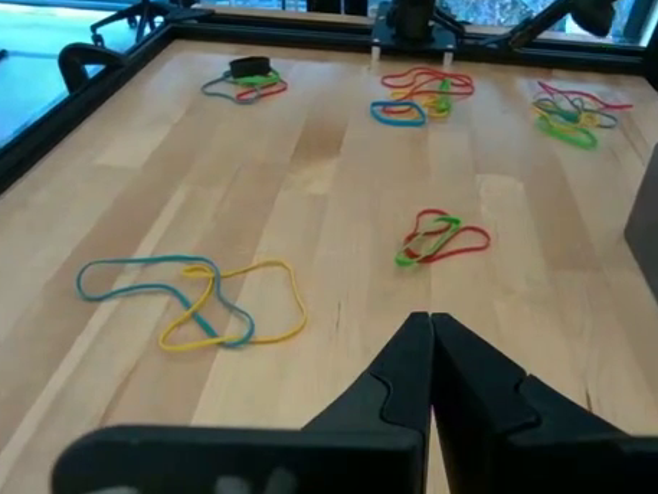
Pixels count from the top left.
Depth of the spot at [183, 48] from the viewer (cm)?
71.7
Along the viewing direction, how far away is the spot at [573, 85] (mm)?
632
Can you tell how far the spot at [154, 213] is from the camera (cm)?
42.1
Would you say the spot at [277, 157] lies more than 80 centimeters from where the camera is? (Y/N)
N
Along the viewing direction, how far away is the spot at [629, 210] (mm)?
418
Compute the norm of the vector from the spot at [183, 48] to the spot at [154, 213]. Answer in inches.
15.9
